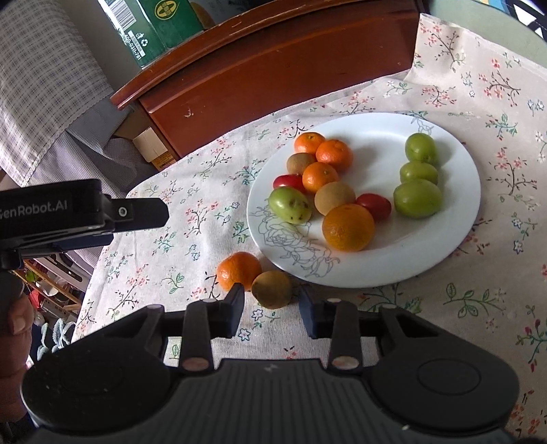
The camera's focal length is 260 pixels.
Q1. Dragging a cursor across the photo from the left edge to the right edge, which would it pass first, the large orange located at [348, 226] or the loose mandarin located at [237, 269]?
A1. The loose mandarin

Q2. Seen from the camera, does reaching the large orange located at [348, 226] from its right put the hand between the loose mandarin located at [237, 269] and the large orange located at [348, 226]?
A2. No

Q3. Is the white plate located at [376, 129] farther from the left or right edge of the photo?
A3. Left

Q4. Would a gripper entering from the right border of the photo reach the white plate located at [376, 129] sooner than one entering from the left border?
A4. Yes

